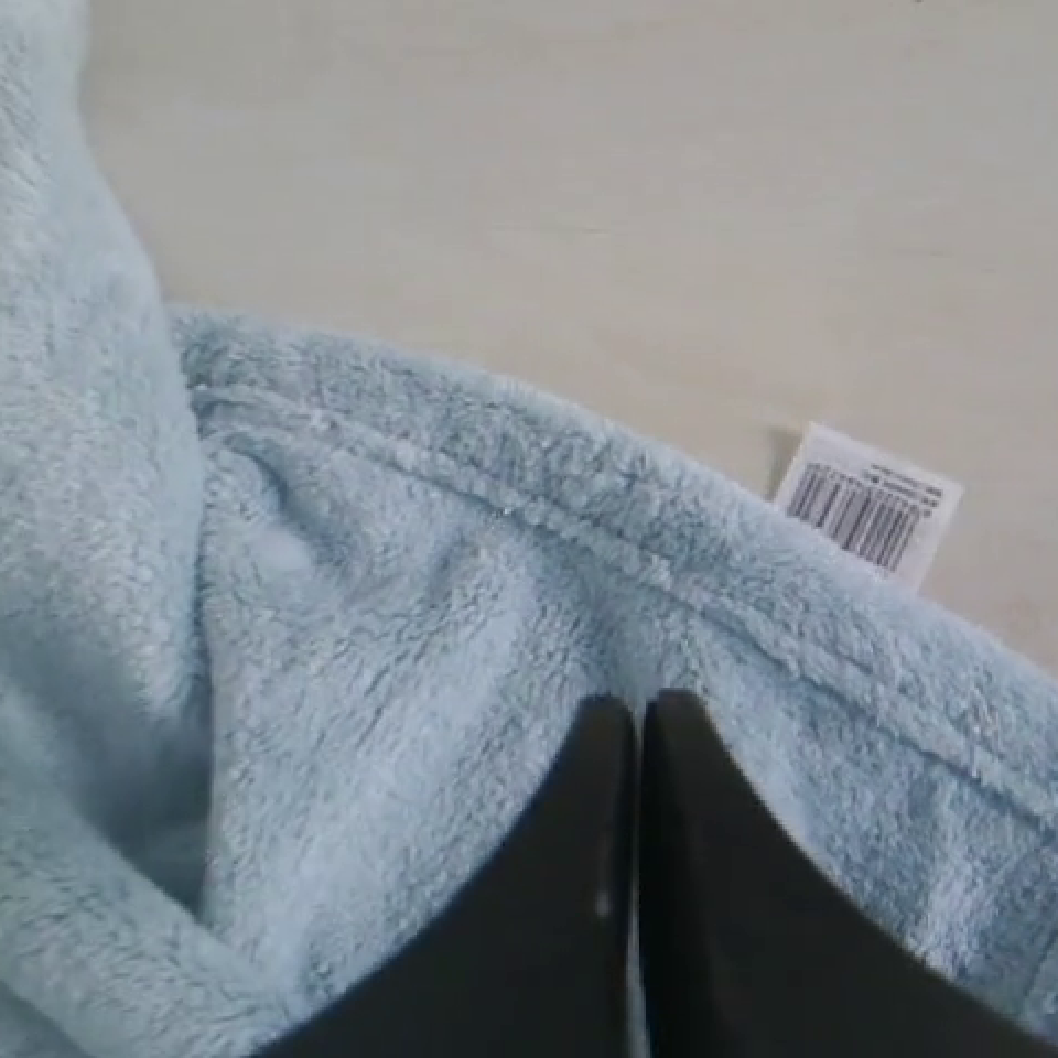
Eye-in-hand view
[request] Distance from the towel at (384, 640) to the table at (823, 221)? Use a full sentence.
[reply] The estimated distance from the towel to the table is 4.6 inches.
[request] What's the real length of the white barcode label, longest dimension? Use a full sentence.
[reply] The longest visible dimension of the white barcode label is 1.2 inches.
[request] Set the gripper width for the white barcode label: how wide is it? Use a full sentence.
[reply] The width of the white barcode label is 0.8 inches.
